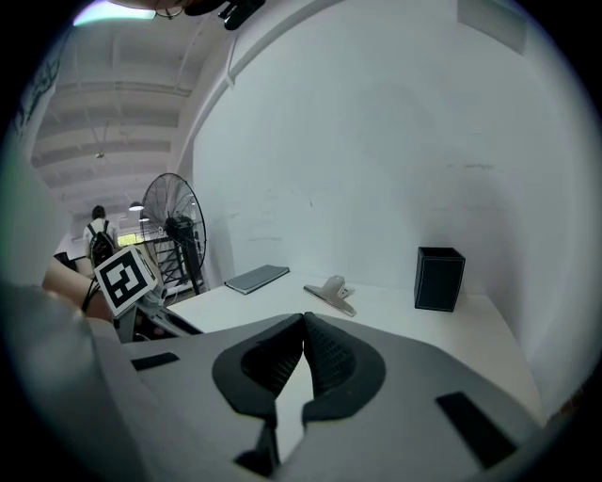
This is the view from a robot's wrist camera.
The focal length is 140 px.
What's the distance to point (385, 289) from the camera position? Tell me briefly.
14.9in from the camera.
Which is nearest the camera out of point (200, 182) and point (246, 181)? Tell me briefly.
Point (246, 181) sits closer.
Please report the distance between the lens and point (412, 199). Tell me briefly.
Roughly 12.3in.
